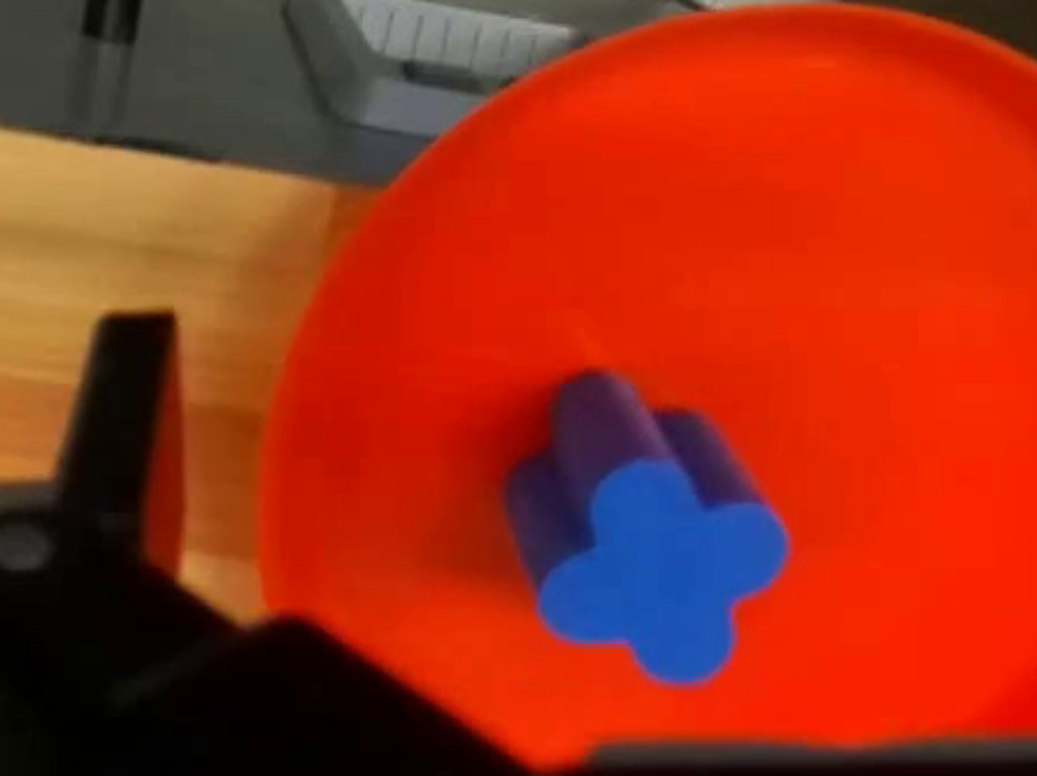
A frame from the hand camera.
Looking at the blue block, how wide is it? Use inches.

2.0

How much distance separates the camera from the blue block? Use inches.

11.4

How far does the orange plate lie from the point of view of this shot? Use inches.

12.6

